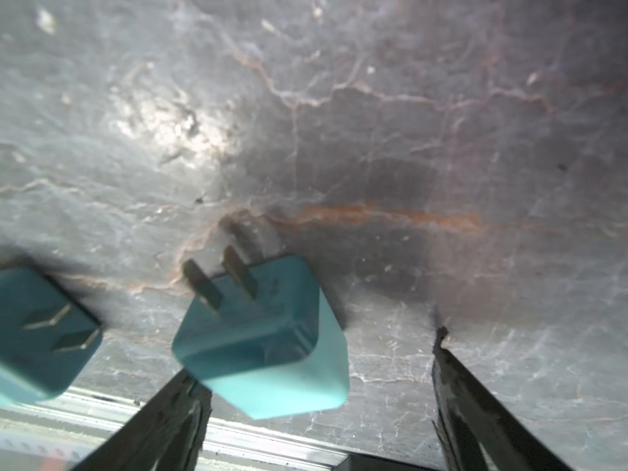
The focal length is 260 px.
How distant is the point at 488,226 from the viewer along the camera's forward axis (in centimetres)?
7.8

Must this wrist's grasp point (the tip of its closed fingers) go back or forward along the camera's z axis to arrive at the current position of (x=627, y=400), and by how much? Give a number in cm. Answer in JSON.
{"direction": "forward", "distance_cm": 3.0}

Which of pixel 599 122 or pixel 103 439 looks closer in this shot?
pixel 599 122

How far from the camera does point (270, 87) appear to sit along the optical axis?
6.0 centimetres

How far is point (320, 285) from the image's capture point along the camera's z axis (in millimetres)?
94

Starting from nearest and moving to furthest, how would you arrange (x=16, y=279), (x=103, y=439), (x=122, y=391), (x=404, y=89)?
1. (x=404, y=89)
2. (x=16, y=279)
3. (x=122, y=391)
4. (x=103, y=439)

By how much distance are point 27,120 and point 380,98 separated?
89 millimetres

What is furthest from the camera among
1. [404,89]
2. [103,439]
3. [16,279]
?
[103,439]

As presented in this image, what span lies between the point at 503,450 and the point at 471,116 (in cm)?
8.0

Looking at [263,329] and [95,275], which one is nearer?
[263,329]

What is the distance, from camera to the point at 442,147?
2.60 inches

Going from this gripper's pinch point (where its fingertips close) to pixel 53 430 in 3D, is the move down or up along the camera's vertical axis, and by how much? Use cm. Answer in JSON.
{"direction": "down", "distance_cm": 7.1}

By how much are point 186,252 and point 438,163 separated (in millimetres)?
81

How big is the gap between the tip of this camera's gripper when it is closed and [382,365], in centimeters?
3.8

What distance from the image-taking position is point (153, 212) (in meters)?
0.081

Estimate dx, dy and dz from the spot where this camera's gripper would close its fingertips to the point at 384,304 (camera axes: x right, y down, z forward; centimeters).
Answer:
(2.4, -2.5, 0.2)

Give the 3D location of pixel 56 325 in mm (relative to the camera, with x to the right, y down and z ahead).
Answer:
(-91, 30, 96)

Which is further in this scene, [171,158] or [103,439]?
[103,439]

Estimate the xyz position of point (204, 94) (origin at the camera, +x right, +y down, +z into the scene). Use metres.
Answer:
(-0.026, -0.031, 0.062)

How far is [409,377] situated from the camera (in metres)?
0.125

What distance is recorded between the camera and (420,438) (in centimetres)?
16.2

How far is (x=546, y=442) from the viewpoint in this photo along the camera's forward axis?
0.512ft

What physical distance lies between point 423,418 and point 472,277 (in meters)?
0.101

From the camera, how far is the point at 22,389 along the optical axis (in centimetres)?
8.9

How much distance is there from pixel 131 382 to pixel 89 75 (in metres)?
0.138

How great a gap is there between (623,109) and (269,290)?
9.7 cm

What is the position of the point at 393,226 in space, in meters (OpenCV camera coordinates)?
(0.024, -0.003, 0.079)
